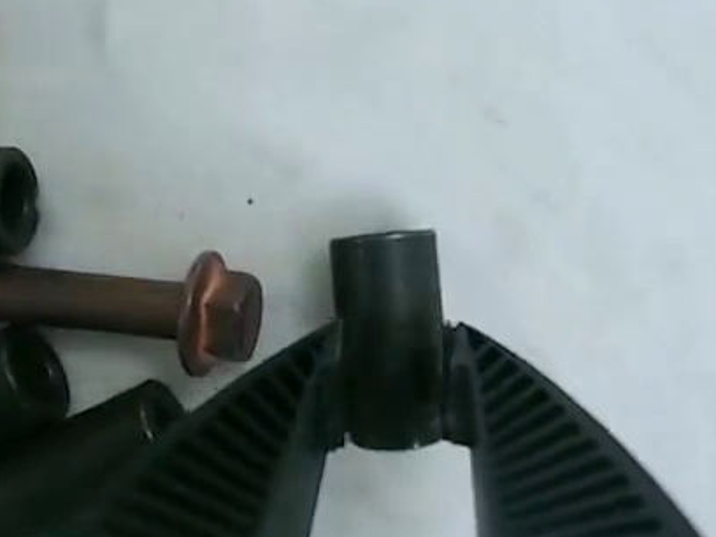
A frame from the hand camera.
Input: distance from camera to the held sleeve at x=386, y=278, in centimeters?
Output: About 12.6 cm.
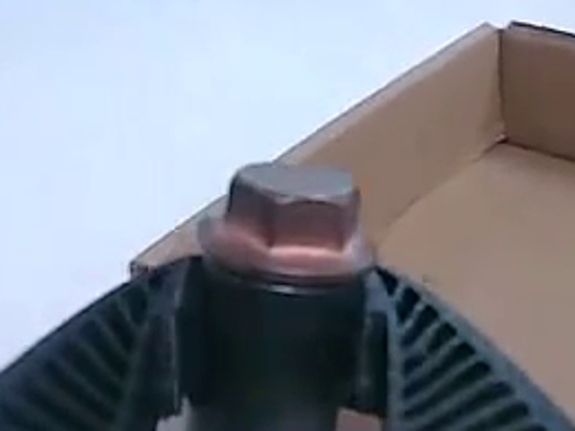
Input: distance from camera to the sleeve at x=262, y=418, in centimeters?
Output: About 12.0 cm.
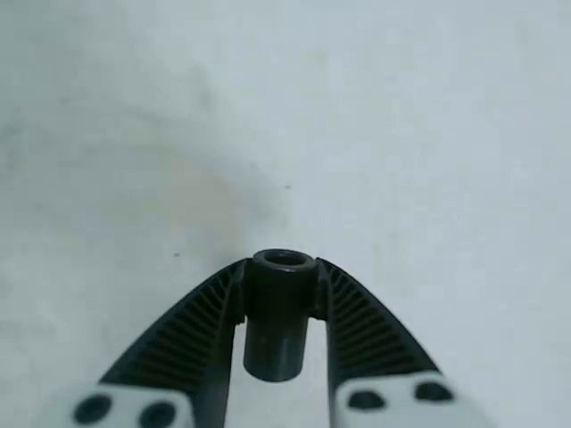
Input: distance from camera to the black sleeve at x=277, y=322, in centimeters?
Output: About 11.8 cm.
